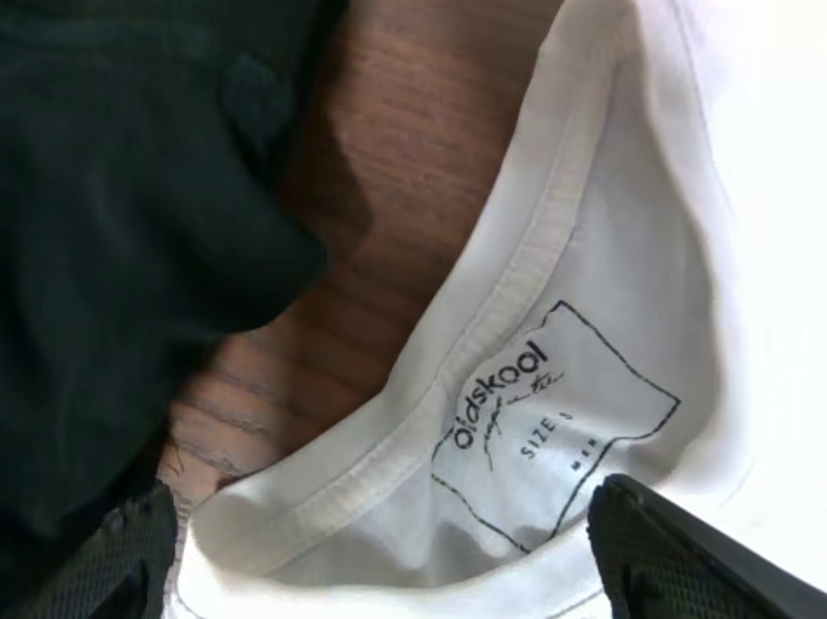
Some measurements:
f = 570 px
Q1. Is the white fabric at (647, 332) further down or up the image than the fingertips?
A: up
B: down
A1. A

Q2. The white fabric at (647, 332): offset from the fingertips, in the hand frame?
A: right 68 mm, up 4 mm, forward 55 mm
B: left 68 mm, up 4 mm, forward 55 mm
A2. A

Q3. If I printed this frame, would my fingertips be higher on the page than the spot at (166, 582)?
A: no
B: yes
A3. B

